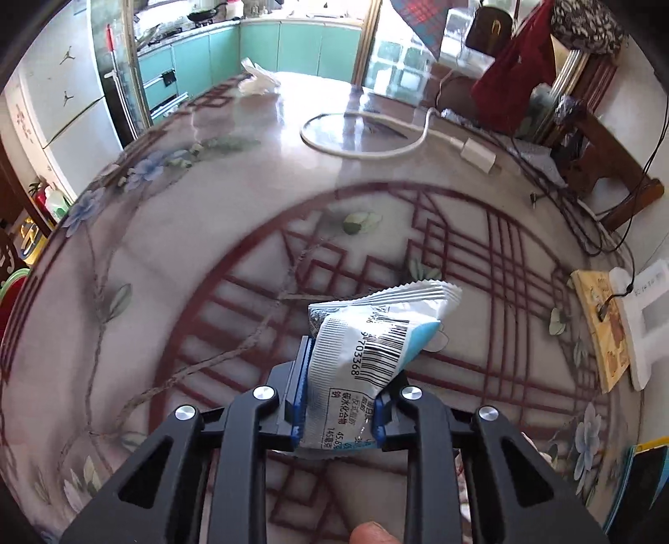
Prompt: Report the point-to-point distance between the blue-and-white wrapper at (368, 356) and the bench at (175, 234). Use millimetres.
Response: approximately 162 mm

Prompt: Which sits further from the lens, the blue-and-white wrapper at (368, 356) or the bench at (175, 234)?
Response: the bench

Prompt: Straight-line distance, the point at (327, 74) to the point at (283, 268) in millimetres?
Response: approximately 2426 mm

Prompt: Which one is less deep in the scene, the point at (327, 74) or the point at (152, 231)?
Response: the point at (152, 231)

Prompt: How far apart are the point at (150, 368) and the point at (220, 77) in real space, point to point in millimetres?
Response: approximately 2587 mm

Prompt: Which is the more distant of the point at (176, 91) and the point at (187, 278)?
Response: the point at (176, 91)

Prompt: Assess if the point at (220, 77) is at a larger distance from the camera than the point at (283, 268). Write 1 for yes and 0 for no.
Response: 1

